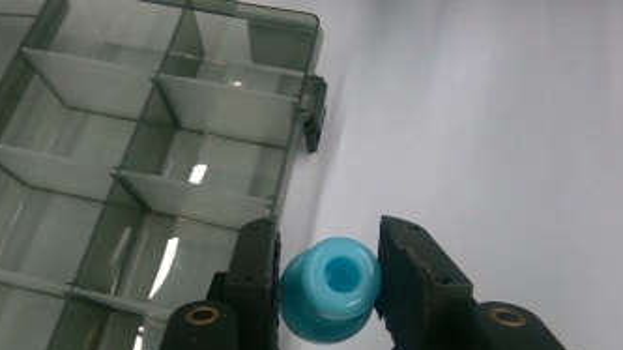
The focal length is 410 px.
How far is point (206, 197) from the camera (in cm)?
16.7
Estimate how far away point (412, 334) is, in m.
0.070
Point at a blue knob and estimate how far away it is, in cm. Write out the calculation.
Position in the image: (330, 283)
Opposite edges: (283, 291), (378, 291)
Span in the image = 378 − 283 = 95 px
True span ≈ 1.9 cm
Depth = focal length × true span ÷ span in the image = 410 × 1.9 ÷ 95 = 8.2 cm
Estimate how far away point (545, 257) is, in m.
0.199
